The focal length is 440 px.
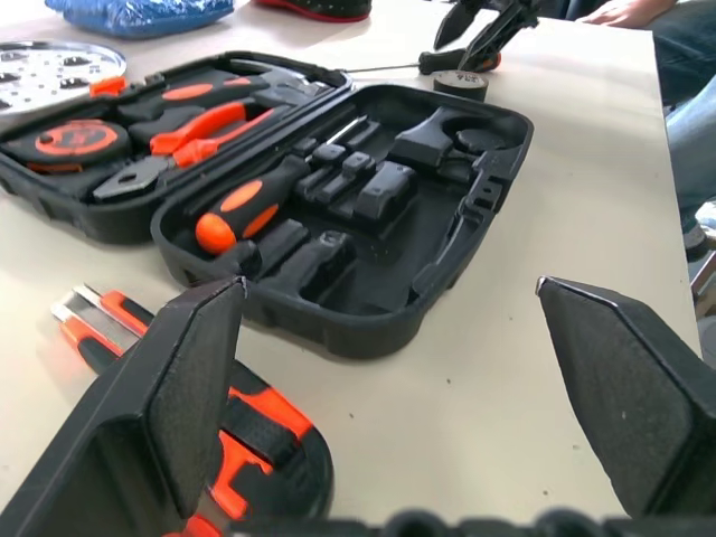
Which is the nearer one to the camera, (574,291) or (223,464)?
(574,291)

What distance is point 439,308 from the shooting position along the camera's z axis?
0.209m

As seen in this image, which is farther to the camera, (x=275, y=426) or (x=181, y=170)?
(x=181, y=170)

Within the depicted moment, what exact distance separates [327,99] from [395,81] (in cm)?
14.5

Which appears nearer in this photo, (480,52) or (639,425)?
(639,425)

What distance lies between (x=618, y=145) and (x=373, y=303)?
275 mm

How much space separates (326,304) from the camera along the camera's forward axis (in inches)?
7.89

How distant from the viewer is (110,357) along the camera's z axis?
0.567ft

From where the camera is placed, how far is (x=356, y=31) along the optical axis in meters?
0.573

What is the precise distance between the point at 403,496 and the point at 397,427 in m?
0.024

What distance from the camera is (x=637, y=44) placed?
638 mm

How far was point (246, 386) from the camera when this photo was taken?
15.7cm

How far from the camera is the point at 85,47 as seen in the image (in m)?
0.443

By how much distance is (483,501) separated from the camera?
143 millimetres

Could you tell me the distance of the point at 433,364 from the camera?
0.608ft

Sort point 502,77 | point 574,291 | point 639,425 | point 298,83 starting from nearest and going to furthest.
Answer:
point 639,425 → point 574,291 → point 298,83 → point 502,77

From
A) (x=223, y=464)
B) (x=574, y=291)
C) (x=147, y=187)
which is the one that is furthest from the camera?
(x=147, y=187)

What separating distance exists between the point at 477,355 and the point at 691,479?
129mm

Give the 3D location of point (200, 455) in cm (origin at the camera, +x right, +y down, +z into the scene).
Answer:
(-2.7, 3.1, 7.4)

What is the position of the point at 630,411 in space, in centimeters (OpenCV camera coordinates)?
(4.4, 2.3, 7.0)

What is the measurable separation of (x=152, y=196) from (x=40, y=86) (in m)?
0.264

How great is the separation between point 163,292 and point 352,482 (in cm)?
12.8

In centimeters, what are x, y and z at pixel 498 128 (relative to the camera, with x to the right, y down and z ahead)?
(10.0, -10.2, 31.5)
